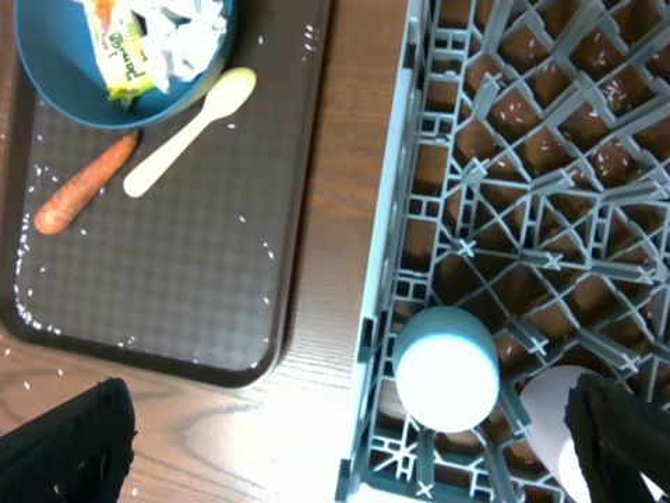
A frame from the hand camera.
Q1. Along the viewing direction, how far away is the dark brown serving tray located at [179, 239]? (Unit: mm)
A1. 421mm

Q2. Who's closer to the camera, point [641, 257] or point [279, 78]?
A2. point [641, 257]

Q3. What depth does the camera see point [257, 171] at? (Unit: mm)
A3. 403mm

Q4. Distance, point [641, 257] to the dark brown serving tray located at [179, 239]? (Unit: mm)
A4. 385mm

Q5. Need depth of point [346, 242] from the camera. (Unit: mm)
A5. 393mm

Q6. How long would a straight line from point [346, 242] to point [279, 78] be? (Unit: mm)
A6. 155mm

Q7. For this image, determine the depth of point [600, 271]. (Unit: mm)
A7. 336mm

